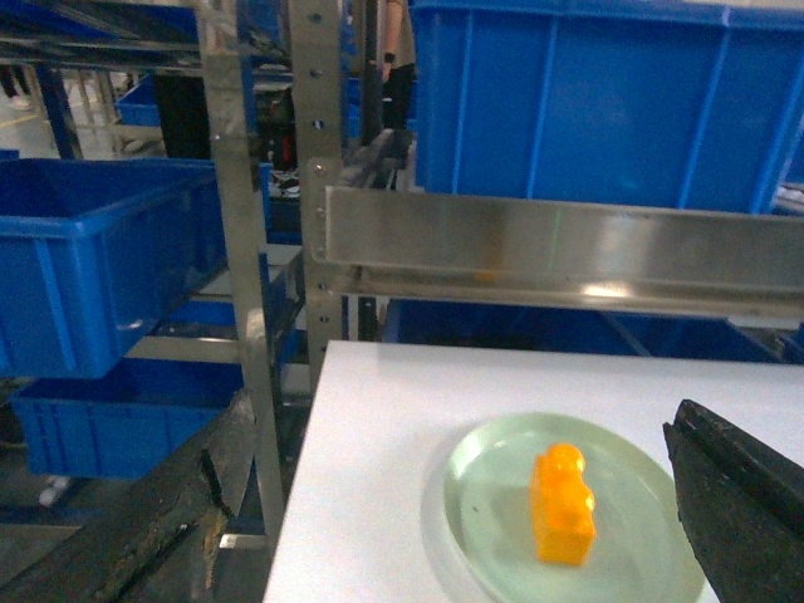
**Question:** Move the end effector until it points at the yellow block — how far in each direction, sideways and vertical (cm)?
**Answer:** 8.7 centimeters to the right, 19.8 centimeters down

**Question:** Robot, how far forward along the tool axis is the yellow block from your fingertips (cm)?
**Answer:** around 13.8 centimeters

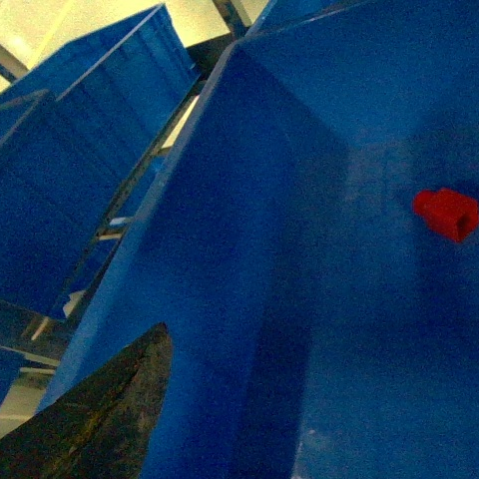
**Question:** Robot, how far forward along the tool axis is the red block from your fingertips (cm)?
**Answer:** around 25.4 centimeters

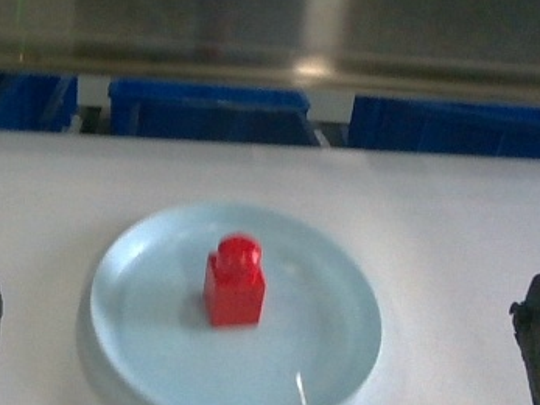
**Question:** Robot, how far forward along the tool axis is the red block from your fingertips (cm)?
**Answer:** around 20.7 centimeters

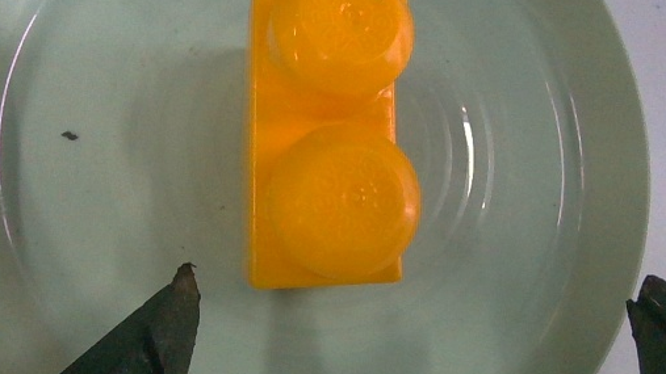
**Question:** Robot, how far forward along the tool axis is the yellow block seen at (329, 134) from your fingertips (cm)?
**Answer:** around 0.7 centimeters

